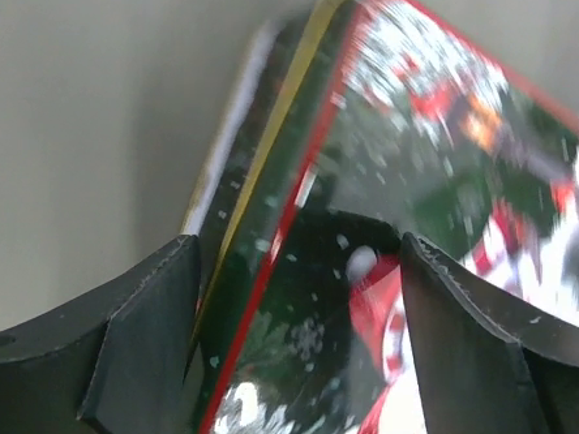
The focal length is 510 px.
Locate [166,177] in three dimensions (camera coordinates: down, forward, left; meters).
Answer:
(-0.014, 0.181, 0.044)

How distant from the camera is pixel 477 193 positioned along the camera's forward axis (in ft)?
0.519

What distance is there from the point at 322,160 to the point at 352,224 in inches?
0.78

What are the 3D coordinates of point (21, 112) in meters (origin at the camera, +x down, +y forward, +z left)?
(-0.033, 0.157, 0.084)

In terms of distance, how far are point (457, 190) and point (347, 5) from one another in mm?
64

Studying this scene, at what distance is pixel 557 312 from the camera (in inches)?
7.15

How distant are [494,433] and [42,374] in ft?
0.210

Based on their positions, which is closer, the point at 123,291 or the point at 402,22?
the point at 123,291

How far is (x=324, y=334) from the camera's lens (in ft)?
0.461

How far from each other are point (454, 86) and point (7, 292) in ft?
0.504

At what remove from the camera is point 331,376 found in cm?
14.4

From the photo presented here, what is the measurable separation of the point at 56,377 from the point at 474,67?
139mm

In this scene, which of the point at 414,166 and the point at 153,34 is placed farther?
the point at 153,34

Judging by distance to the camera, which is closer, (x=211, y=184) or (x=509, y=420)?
(x=509, y=420)

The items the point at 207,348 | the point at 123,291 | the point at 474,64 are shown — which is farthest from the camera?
the point at 474,64

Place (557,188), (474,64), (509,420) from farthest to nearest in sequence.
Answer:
(557,188) → (474,64) → (509,420)

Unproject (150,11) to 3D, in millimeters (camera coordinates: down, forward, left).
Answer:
(-70, 169, 47)

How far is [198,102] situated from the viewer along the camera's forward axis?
18.1 centimetres

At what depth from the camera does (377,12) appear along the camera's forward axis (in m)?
0.135

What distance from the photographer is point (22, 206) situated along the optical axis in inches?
6.37

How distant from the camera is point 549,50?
0.258m

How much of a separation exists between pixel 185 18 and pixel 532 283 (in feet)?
0.497

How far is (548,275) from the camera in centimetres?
17.8
